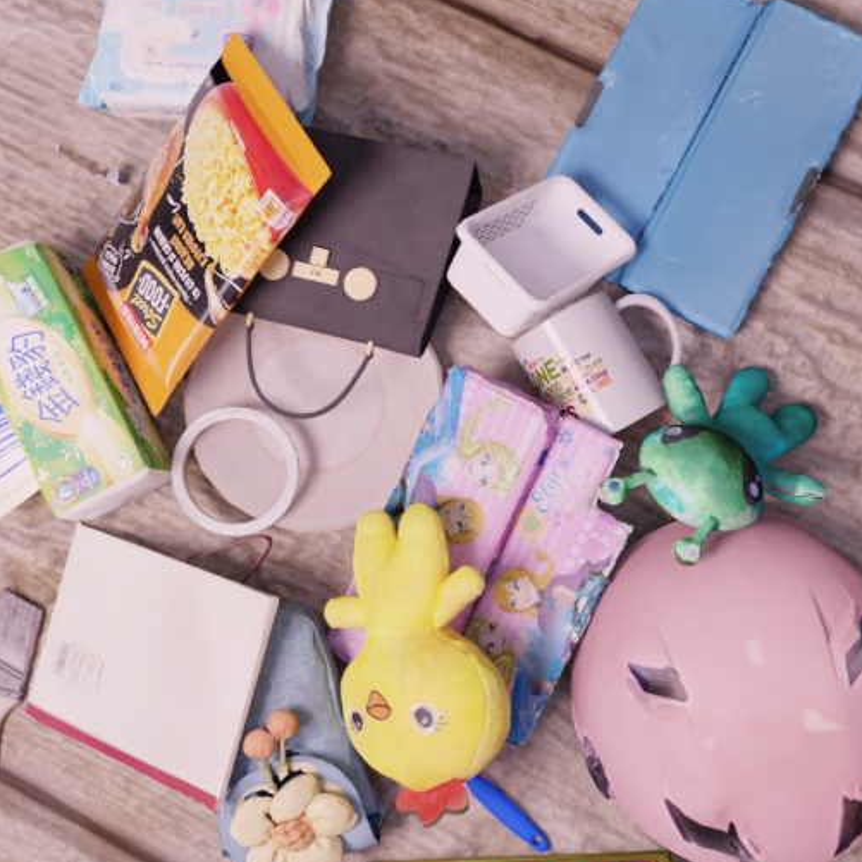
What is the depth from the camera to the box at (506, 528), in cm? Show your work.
Edge pixels: (454, 368), (523, 743)
True span parallel to the image plane ≈ 26.3 cm
Span in pixels = √((523 − 454)² + (743 − 368)²) = 381 px
Focal length ≈ 1580 px
Distance = focal length × true span ÷ span in pixels = 1580 × 26.3 ÷ 381 = 109.1 cm
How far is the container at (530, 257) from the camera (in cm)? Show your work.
Edge pixels: (461, 296), (602, 207)
True span parallel to the image plane ≈ 11.4 cm
Span in pixels = √((602 − 461)² + (296 − 207)²) = 167 px
Distance = focal length × true span ÷ span in pixels = 1580 × 11.4 ÷ 167 = 107.9 cm
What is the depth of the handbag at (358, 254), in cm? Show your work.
Edge pixels: (437, 151), (350, 382)
True span parallel to the image plane ≈ 17.4 cm
Span in pixels = √((437 − 350)² + (382 − 151)²) = 247 px
Distance = focal length × true span ÷ span in pixels = 1580 × 17.4 ÷ 247 = 111.3 cm
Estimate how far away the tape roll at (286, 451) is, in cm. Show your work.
Edge pixels: (170, 471), (302, 471)
True span parallel to the image plane ≈ 9.5 cm
Span in pixels = 302 − 170 = 132 px
Distance = focal length × true span ÷ span in pixels = 1580 × 9.5 ÷ 132 = 113.7 cm
